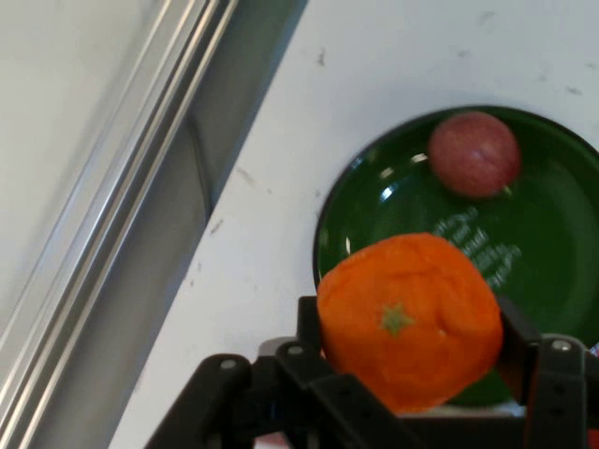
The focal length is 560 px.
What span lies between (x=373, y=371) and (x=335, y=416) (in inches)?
2.18

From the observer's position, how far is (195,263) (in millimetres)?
514

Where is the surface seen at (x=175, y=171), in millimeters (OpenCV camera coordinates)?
(-169, -71, 770)

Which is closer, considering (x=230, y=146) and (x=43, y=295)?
(x=43, y=295)

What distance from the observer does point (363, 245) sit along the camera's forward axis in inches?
17.90

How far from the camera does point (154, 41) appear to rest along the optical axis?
2.053ft

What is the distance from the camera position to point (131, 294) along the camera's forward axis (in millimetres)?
717

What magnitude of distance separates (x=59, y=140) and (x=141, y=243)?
169 millimetres

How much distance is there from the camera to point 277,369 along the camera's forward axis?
13.3cm

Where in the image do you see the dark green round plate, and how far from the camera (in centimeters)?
(553,280), 40.2 centimeters

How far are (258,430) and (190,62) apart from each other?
1.822ft

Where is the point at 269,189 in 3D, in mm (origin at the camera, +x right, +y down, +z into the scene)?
(-28, -31, 509)

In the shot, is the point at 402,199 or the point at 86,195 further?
the point at 86,195

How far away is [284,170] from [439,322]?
0.367m

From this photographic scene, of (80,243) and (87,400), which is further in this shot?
(87,400)

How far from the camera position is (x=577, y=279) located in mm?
394

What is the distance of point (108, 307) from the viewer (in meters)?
0.671

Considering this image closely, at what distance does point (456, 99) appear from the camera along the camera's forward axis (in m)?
0.472
